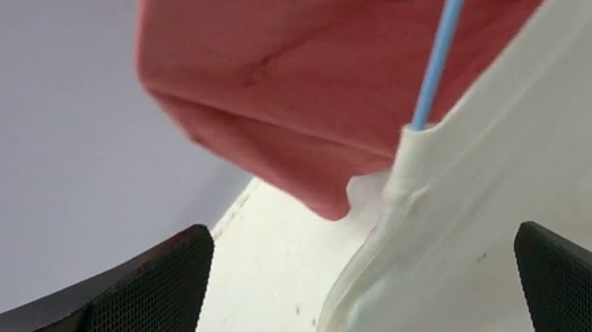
The red t-shirt seen at [293, 9] lies roughly 28.4 cm from the fingertips.
